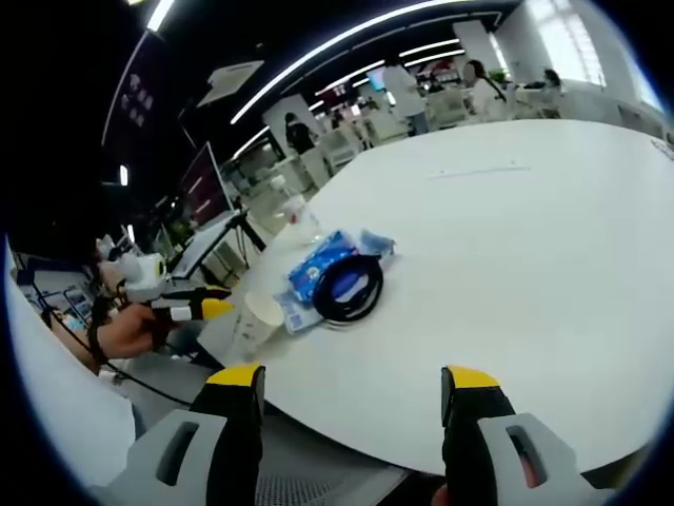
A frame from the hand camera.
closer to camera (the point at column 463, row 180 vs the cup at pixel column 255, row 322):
The cup at pixel column 255, row 322.
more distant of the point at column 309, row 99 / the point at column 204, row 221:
The point at column 309, row 99.
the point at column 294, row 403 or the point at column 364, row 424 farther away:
The point at column 294, row 403.
